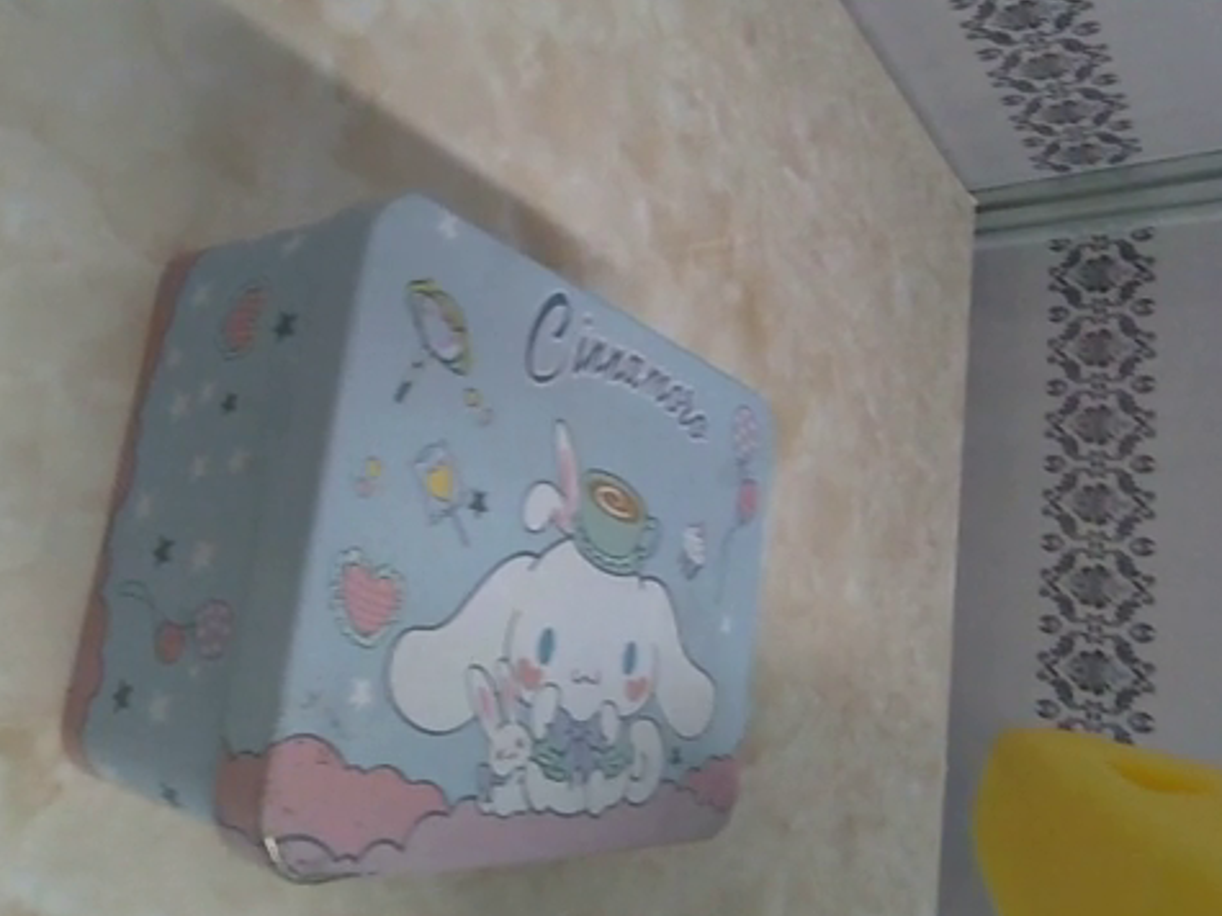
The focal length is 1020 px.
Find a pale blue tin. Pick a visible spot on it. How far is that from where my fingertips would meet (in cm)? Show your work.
Where the fingertips would meet: at (475, 771), depth ≈ 9.4 cm
Pale blue tin: at (459, 549), depth ≈ 20.5 cm
Forward = object depth − fingertip depth = 20.5 − 9.4 = 11.1 cm
Right of the fingertips ≈ -0.2 cm
Down from the fingertips ≈ -0.5 cm
Straight-line distance = √(forward² + right² + down²) = √(11.1² + (-0.2)² + (-0.5)²) = 11.1 cm
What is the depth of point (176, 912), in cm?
23.8
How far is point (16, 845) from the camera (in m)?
0.21
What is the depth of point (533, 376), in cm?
22.4
